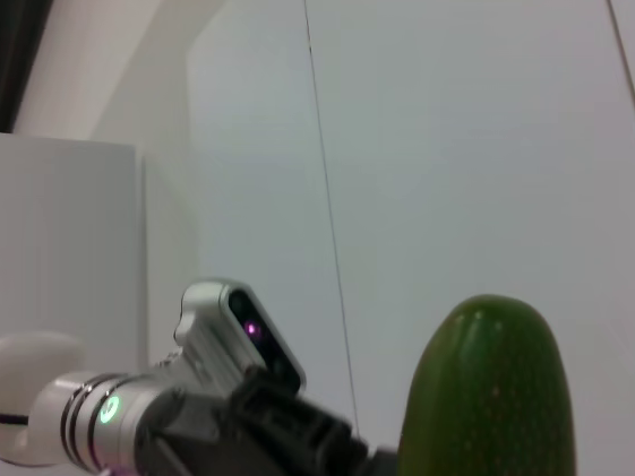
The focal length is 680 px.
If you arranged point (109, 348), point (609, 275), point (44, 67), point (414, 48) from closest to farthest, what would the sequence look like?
point (609, 275), point (414, 48), point (109, 348), point (44, 67)

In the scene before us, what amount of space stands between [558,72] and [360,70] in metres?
0.271

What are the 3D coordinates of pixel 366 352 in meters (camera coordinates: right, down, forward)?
(0.051, 0.119, 0.716)

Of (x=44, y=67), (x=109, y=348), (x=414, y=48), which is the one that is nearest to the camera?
(x=414, y=48)

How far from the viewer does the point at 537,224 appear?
536mm

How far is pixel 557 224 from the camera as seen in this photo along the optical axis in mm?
520

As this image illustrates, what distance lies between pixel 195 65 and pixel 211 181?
9.52 inches

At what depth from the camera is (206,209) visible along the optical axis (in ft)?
3.559

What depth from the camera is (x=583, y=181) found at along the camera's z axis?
19.80 inches

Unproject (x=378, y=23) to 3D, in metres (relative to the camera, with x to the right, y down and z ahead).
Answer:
(0.065, -0.230, 0.733)

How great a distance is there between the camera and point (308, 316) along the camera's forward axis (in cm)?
81.7

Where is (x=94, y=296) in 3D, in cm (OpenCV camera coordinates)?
(-48.5, 12.8, 149.6)

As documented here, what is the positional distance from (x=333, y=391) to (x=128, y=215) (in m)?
0.959

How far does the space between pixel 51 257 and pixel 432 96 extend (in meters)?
1.101

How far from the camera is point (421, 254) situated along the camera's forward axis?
2.131 feet

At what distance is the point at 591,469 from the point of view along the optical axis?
1.590 ft

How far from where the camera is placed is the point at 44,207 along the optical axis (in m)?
1.521

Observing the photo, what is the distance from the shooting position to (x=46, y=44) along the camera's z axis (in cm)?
302.9

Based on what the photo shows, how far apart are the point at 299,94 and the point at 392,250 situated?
0.284 metres

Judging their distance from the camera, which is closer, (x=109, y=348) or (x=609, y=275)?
(x=609, y=275)

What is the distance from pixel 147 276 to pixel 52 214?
25.1cm

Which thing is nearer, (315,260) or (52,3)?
(315,260)

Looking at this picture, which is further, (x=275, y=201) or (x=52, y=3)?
(x=52, y=3)
